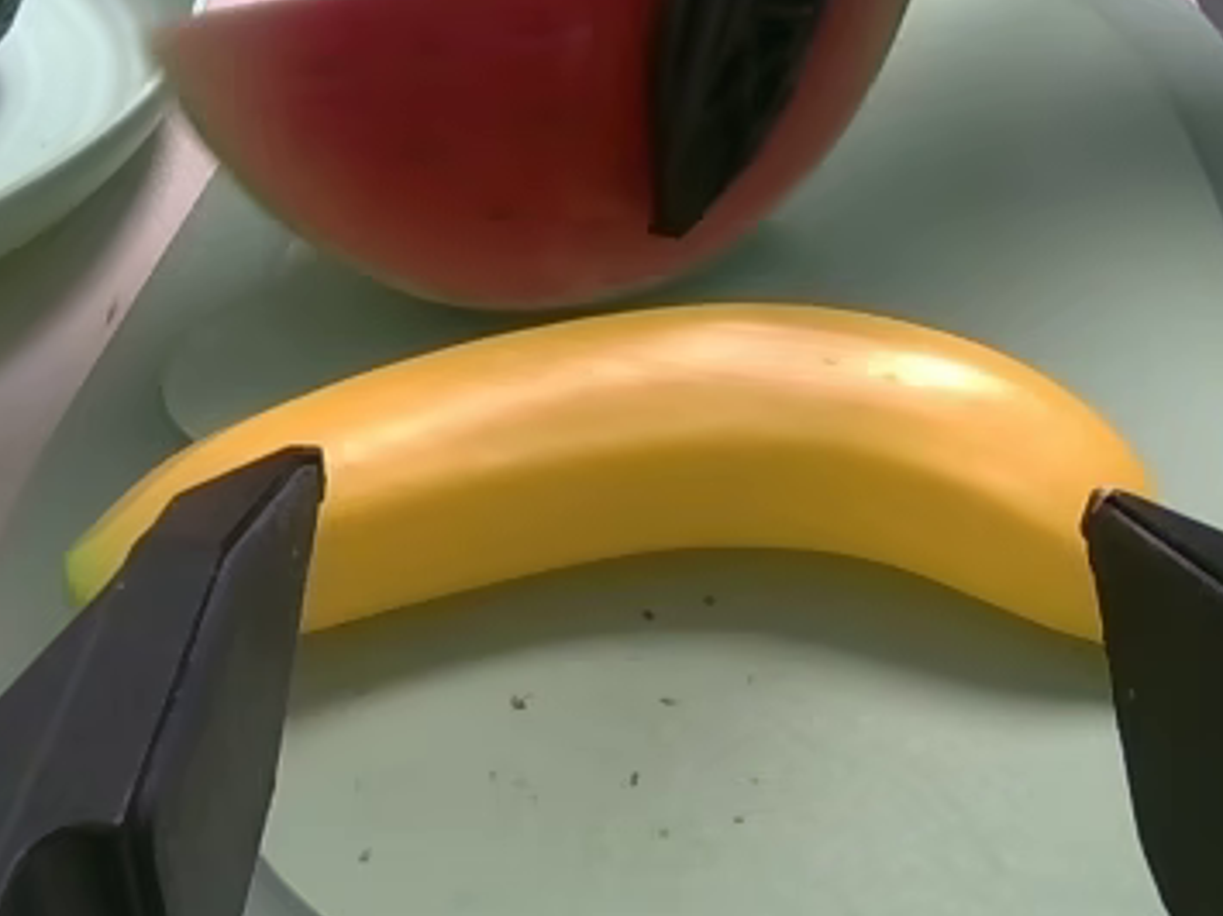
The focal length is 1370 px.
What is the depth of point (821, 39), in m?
0.225
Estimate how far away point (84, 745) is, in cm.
8.3
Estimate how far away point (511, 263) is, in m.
0.229
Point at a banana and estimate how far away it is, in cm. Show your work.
Location: (711, 425)
Endpoints: (168, 463), (1146, 476)
Span in the image = √((1146 - 168)² + (476 - 463)²) = 978 px
Actual span ≈ 13.5 cm
Depth = focal length · actual span / span in the image = 1370 · 13.5 / 978 = 18.9 cm
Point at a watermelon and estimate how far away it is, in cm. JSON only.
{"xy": [442, 129], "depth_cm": 21.0}
